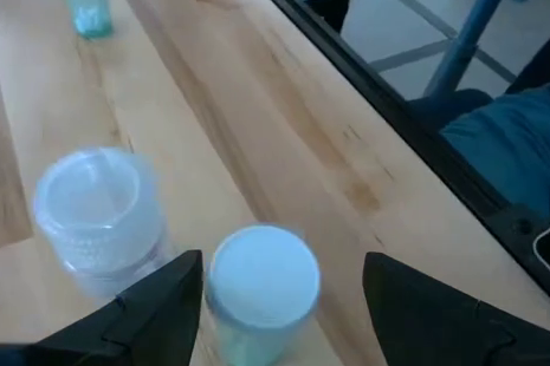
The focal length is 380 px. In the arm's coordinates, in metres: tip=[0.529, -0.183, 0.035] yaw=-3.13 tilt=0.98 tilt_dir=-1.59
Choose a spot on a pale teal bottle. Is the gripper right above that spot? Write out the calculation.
Pale teal bottle: at (85, 12)
Where the gripper would land: (291, 270)
Offset right in the picture: about -0.110 m
Offset up in the picture: about 0.173 m
Picture right, in the arm's axes = (cos(yaw), sin(yaw)) = (cos(-3.13), sin(-3.13)) = (-1.000, -0.012)
Picture up, in the arm's axes = (-sin(yaw), cos(yaw)) = (0.012, -1.000)
Move = offset right * picture right + offset up * picture up = -0.110 * (-1.000, -0.012) + 0.173 * (0.012, -1.000) = (0.112, -0.172) m
Goal = tip + move = (0.529, -0.183) + (0.112, -0.172) = (0.641, -0.355) m
Length of the move = sqrt(0.112^2 + (-0.172)^2) = 0.205 m
Lined up (within 0.02 m)? 0.205 >= 0.02, so no
